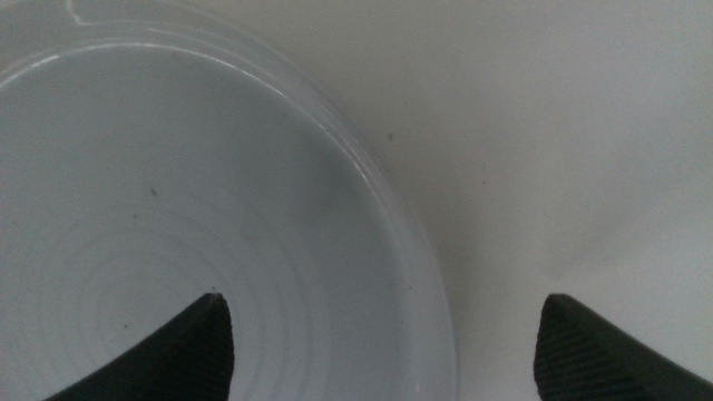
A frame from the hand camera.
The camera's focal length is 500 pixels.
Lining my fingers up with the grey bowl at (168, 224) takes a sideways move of six centimetres to the left.
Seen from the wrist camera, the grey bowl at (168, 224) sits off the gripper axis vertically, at one centimetre up.
